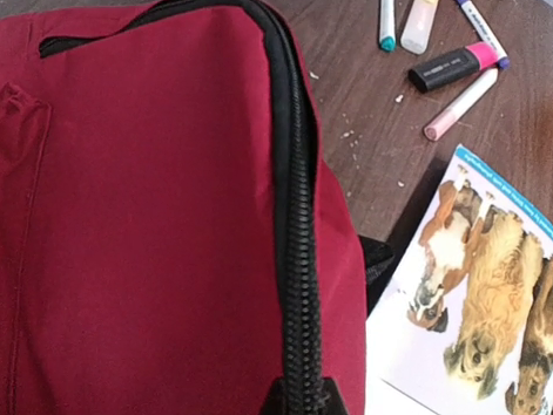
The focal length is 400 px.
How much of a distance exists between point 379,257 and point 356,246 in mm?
54

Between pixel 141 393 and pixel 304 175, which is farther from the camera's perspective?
pixel 141 393

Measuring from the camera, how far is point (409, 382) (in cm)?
18.5

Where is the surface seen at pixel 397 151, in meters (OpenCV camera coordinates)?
(0.084, -0.039, 0.264)

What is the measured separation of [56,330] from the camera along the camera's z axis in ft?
0.515

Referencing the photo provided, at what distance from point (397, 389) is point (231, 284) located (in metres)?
0.110

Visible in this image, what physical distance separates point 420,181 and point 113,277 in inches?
7.91

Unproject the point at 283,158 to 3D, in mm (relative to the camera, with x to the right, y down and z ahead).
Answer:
(2, -14, 114)

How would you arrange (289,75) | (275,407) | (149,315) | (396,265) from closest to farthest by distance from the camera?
(275,407) < (289,75) < (149,315) < (396,265)

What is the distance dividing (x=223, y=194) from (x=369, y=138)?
0.491 feet

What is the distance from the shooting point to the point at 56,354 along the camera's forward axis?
15.3 cm

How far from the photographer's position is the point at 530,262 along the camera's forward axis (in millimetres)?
228

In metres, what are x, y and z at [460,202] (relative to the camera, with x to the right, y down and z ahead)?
(0.116, -0.003, 0.231)

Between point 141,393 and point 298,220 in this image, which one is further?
point 141,393

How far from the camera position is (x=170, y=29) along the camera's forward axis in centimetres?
17.5

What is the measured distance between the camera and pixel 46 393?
0.147 metres

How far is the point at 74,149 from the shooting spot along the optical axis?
0.187 m

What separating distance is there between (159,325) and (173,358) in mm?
15

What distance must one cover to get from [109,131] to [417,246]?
0.176 m

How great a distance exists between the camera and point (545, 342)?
0.212m

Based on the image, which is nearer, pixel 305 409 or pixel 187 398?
pixel 305 409

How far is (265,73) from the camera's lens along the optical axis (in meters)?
0.132

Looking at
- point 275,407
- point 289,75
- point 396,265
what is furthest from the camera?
point 396,265
